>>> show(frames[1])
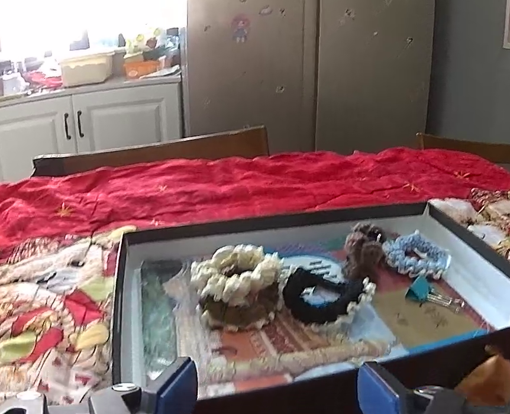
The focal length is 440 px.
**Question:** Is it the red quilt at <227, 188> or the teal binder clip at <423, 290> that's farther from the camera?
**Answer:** the red quilt

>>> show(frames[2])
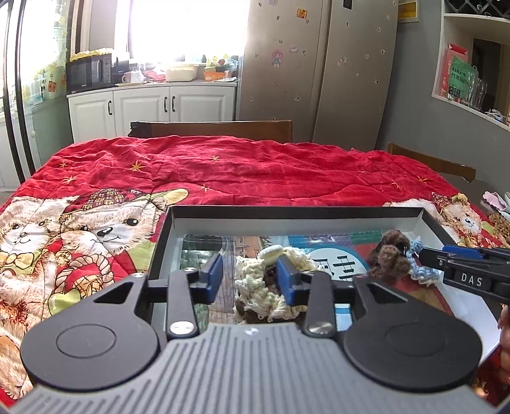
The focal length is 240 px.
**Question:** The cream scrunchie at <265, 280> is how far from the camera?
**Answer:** about 0.161 metres

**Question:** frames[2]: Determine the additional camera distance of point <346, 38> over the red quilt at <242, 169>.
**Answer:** about 0.649 metres

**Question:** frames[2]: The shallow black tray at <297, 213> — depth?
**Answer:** about 0.241 metres

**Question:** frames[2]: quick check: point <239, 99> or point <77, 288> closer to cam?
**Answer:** point <77, 288>

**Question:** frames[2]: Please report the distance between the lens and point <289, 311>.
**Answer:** about 0.140 metres

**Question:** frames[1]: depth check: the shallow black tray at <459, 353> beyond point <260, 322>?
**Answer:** no

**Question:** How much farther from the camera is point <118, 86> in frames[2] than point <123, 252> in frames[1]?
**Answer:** 0.995 metres

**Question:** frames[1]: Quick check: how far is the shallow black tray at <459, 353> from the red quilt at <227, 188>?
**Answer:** about 0.391 metres

